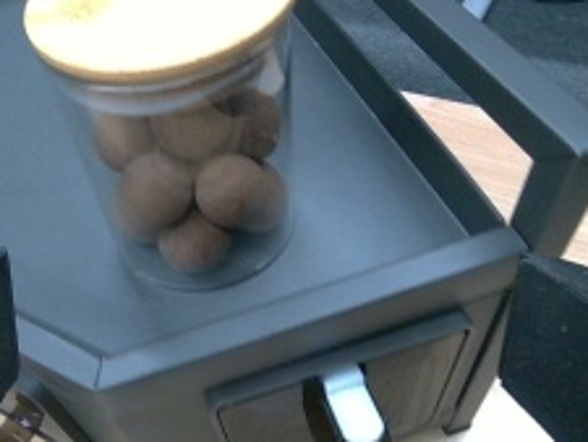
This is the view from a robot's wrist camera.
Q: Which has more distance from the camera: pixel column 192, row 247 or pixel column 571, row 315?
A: Pixel column 192, row 247, by depth.
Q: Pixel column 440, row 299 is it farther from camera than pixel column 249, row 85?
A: Yep
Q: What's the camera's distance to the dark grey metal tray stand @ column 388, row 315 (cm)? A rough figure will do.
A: It's 17 centimetres away.
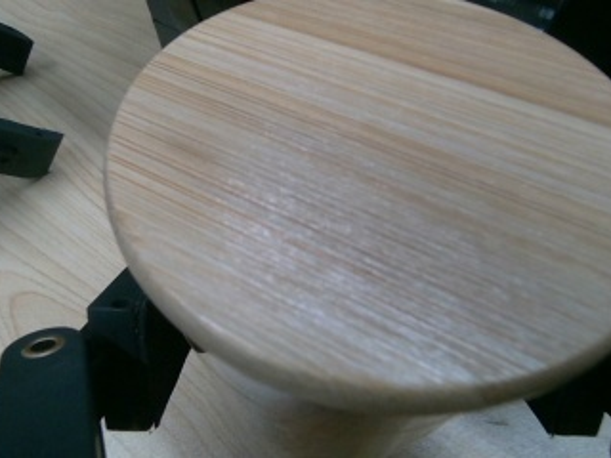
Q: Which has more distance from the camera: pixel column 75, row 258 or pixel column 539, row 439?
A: Pixel column 75, row 258, by depth.
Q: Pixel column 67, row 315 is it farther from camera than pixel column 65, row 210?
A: Nope
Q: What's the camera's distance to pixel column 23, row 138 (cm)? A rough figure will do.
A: It's 16 centimetres away.
